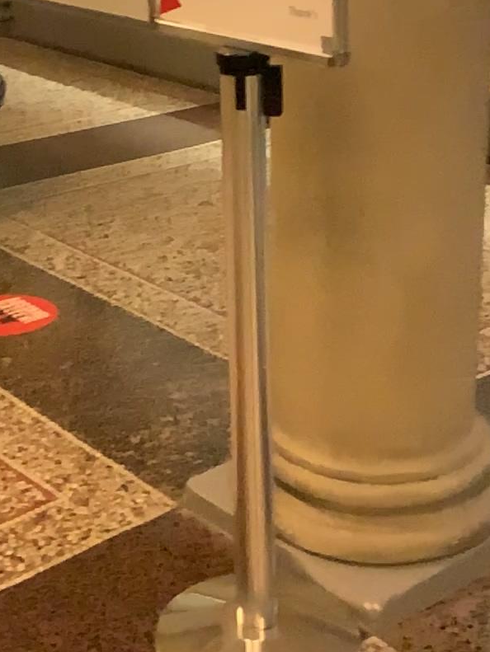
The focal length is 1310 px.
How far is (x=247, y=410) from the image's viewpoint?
2357mm

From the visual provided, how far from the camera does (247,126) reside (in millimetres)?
2254

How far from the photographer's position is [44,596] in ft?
8.07

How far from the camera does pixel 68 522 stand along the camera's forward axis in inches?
106

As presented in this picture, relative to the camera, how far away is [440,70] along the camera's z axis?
222cm

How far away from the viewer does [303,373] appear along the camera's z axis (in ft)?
8.03

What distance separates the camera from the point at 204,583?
2.45 m

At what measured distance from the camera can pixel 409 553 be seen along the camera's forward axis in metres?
2.47

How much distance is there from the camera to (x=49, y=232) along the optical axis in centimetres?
429
